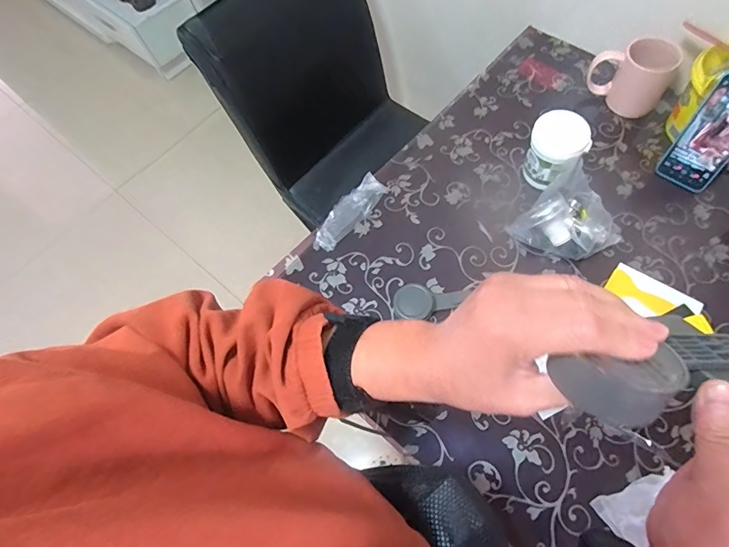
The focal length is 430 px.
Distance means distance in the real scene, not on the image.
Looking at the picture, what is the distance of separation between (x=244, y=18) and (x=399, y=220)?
53.2 centimetres

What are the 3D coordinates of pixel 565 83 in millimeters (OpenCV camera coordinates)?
(390, -368, 794)

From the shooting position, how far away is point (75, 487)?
199mm

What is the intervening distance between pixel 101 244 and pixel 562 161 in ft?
6.45

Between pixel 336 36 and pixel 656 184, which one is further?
pixel 336 36

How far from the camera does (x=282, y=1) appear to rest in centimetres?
89.7

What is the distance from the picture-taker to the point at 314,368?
0.28m

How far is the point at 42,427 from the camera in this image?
19.2 cm

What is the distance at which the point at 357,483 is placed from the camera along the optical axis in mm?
306

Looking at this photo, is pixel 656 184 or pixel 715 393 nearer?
pixel 715 393

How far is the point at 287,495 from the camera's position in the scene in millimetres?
261

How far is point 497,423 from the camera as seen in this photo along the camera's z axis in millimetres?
555

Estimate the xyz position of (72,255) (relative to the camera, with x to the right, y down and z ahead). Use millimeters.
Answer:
(-1259, -76, 1988)

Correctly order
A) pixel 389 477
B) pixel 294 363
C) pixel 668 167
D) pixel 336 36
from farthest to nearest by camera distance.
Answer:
pixel 336 36, pixel 668 167, pixel 389 477, pixel 294 363

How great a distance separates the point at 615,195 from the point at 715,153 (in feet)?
0.49

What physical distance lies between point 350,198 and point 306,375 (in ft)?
1.62

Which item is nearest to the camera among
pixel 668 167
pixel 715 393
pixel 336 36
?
pixel 715 393

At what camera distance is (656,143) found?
706mm

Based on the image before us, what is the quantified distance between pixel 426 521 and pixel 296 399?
18.3cm

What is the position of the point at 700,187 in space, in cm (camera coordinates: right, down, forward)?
(54.2, -13.9, 64.1)

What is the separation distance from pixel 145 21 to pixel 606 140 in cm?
188.7

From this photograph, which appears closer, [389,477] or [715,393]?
[715,393]

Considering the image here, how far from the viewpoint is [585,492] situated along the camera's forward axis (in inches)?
19.89
